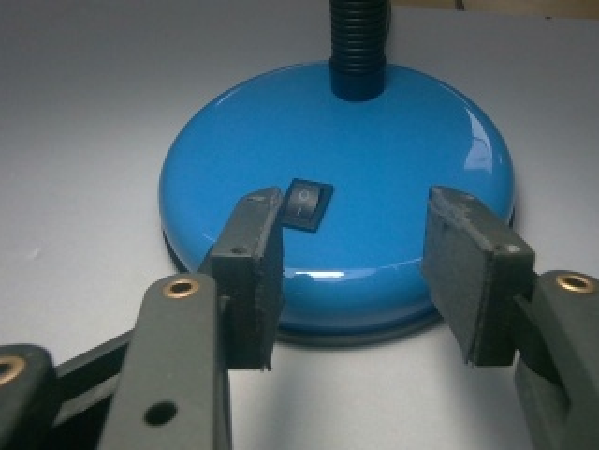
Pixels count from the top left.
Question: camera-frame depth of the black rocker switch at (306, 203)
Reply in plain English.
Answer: I'd estimate 13.6 centimeters.

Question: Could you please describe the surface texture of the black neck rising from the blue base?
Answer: Ridged, with horizontal rings

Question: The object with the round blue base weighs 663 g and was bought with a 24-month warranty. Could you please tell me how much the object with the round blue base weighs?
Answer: 663 g

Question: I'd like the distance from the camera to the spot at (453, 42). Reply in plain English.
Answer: Looks like 24.9 centimeters.

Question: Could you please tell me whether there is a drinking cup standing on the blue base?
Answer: No, there is no drinking cup on the blue base.

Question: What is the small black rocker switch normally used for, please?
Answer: It is normally used to turn a device on or off.

